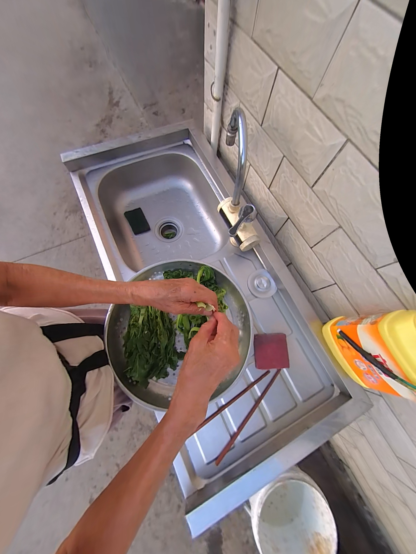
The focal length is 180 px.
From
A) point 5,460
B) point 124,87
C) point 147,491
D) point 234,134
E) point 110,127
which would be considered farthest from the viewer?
point 124,87

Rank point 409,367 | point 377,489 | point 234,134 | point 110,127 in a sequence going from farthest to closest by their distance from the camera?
point 110,127 > point 377,489 > point 234,134 > point 409,367

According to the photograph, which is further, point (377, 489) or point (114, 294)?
point (377, 489)

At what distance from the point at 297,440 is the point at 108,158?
938mm

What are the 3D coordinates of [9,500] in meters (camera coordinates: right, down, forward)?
(-0.162, 0.182, 0.144)

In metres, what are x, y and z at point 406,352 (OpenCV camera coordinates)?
(0.303, 0.116, 0.270)

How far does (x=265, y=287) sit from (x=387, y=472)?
2.378 ft

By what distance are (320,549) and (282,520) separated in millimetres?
158

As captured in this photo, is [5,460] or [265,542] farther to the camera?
[265,542]

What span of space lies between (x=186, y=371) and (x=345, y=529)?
5.003 feet

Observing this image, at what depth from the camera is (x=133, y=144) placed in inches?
23.13

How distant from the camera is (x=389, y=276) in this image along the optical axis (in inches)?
12.40

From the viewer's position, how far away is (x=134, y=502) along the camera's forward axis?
0.185m

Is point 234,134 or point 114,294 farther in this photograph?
point 234,134

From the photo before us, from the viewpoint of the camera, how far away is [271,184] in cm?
48.2

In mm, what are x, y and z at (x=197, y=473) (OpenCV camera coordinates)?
(-22, 430, 387)

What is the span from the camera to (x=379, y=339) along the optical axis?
301mm

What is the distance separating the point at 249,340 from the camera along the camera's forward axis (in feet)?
1.443

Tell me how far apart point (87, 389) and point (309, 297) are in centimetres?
57.9

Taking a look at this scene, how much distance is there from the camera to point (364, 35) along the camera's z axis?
0.220m

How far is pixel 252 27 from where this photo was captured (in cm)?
33.8

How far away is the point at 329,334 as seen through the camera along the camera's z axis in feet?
1.320

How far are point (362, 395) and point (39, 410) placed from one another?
0.596 metres
